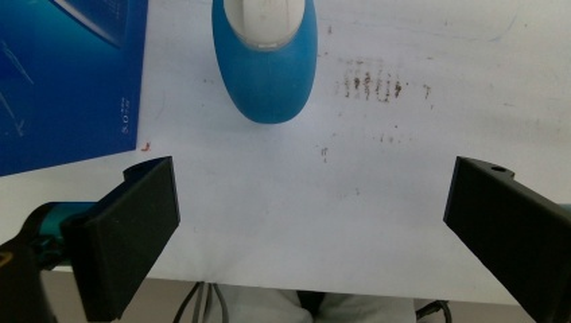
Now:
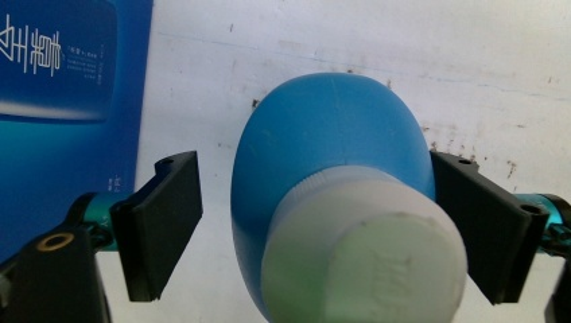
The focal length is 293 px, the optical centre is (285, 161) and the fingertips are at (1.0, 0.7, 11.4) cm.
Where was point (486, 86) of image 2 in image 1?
[401, 29]
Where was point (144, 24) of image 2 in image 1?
out of view
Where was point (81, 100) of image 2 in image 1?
[107, 25]
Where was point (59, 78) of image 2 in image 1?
[95, 1]
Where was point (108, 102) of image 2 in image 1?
[123, 35]
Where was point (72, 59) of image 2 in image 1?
out of view
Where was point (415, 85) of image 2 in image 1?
[349, 29]
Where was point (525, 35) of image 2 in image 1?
out of view
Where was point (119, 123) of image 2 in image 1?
[129, 53]
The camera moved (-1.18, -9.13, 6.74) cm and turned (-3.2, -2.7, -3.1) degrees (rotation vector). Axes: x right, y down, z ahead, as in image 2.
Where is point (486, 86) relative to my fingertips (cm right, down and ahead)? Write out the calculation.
In image 1: (401, 29)
Lens distortion: small
With the camera's turn undone = (401, 29) rotated by (3.2, 2.7, 3.1) degrees = (429, 13)
Shift in y = 13 − 86 = -73 px
Pixels from centre = 13 − 161 = -148 px
Depth = (focal length × move down − pixels from centre × move ahead) / shift = (293 × (-9.13) − (-148) × 6.74) / (-73) = (-2675.09 − (-997.52)) / (-73) = -1677.57 / (-73) = 23.0 cm
Right of the camera = (x − centre x) × depth / focal length = (486 − 285) × 23.0 / 293 = 15.8 cm
Down from the camera = (y − centre y) × depth / focal length = (86 − 161) × 23.0 / 293 = -5.9 cm
Offset = (right, down, depth) − fingertips = (15.8, -5.9, 23.0) − (1.0, 0.7, 11.4) = (14.8, -6.6, 11.6) cm
Is that point where the fingertips would close? no
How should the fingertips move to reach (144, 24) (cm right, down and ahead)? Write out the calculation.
In image 1: out of view, so can't triangulate
Estimated depth ≈ 20.3 cm
Right of the camera ≈ -9.9 cm
Down from the camera ≈ -9.6 cm
Offset = (right, down, depth) − fingertips = (-9.9, -9.6, 20.3) − (1.0, 0.7, 11.4) = (-10.9, -10.3, 8.9) cm
Is that point where the fingertips would close? no
